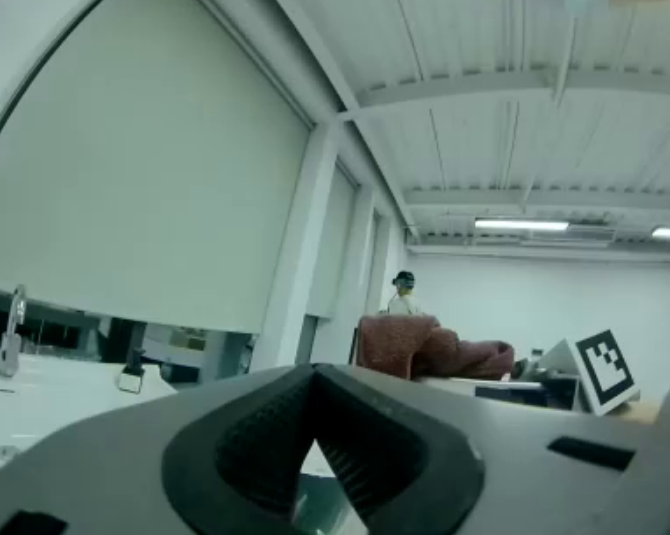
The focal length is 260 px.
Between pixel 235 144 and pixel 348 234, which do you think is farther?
pixel 348 234

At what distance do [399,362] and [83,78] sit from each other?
1.24 metres

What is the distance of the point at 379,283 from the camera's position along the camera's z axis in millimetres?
3283

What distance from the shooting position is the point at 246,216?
4.658 ft

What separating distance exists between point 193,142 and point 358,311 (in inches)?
80.49

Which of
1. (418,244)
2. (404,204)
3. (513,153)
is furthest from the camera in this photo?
(418,244)

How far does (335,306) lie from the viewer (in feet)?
8.62

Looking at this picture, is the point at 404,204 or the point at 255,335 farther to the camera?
the point at 404,204

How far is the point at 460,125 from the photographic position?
2.06 metres

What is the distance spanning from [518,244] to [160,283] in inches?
178.63

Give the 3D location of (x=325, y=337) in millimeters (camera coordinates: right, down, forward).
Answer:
(-89, 694, 2591)

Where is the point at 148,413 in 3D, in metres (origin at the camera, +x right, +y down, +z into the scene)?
(-0.055, 0.046, 0.064)

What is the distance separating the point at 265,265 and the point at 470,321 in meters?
3.47

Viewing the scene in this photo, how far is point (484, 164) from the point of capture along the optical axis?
250.8 cm

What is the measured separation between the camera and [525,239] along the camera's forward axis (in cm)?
369.2

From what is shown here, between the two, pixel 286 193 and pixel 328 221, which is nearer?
pixel 286 193

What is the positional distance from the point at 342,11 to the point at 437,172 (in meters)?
2.00

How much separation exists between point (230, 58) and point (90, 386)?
162.8 centimetres

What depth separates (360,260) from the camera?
8.769 ft

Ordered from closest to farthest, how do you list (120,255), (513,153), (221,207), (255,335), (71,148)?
(71,148) < (120,255) < (221,207) < (255,335) < (513,153)

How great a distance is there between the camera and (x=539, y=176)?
2.45 meters

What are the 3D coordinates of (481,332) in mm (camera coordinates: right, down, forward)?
(2213, 1002, 3791)

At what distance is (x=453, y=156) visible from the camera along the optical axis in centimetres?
250.9
